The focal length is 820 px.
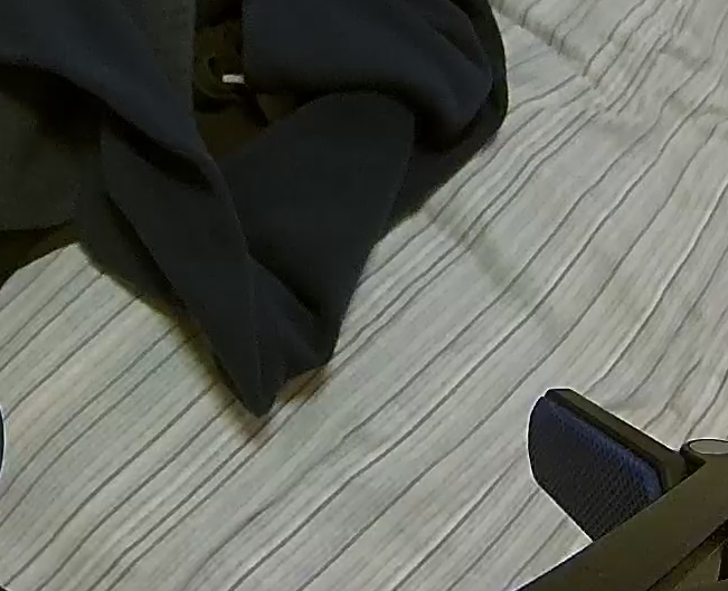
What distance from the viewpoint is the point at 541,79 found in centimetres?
53.0

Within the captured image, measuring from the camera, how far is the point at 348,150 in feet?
1.39

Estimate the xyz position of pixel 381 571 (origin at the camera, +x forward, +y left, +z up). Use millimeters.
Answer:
(376, -11, -129)

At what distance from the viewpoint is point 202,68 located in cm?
43.6

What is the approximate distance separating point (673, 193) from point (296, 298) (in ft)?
0.79

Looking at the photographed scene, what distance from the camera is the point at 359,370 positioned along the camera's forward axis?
16.61 inches

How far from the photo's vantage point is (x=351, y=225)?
16.36 inches

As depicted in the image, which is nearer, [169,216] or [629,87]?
[169,216]

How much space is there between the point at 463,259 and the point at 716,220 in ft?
0.52

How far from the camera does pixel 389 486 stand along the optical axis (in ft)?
1.29

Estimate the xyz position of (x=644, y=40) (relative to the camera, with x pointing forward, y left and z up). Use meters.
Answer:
(0.549, -0.203, 0.172)

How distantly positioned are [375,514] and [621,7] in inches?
15.82

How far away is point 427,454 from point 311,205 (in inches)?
5.31

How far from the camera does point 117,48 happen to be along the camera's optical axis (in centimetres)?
39.8

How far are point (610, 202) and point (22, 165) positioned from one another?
13.02 inches

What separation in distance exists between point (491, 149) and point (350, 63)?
0.358 feet

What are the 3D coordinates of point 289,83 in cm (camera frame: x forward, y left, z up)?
(42.5, 3.8, 11.1)

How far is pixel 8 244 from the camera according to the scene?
16.54 inches

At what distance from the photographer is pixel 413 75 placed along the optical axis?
435 millimetres
